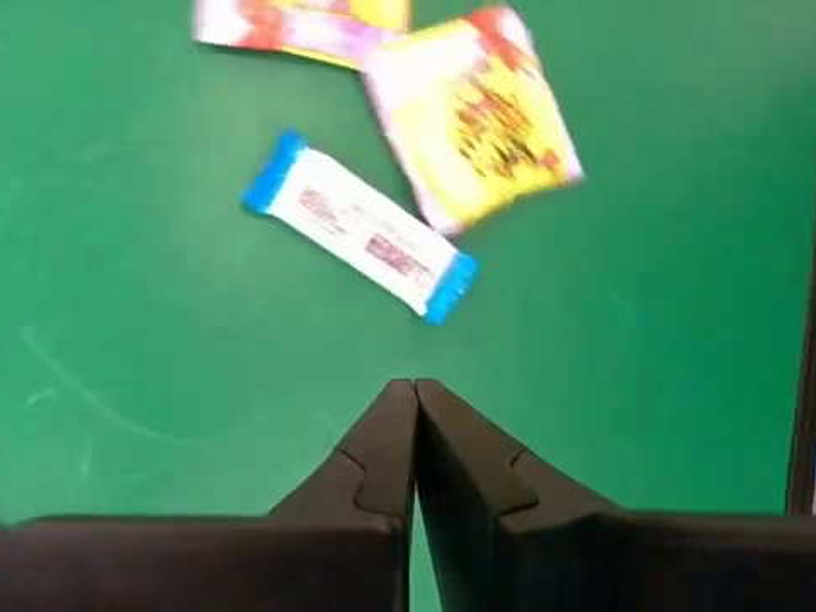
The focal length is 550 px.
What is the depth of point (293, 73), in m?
0.216
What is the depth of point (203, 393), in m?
0.205
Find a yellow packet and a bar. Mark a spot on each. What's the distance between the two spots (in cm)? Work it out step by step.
Yellow packet: pixel (478, 116), depth: about 23.2 cm
Bar: pixel (359, 226), depth: about 21.7 cm
Gap in the image plane: about 7.0 cm
Depth gap = 23.2 - 21.7 = 1.5 cm
Straight-line distance = sqrt(gap in the image plane^2 + depth gap^2) = sqrt(7.0^2 + 1.5^2) = 7.2 cm
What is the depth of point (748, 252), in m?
0.289
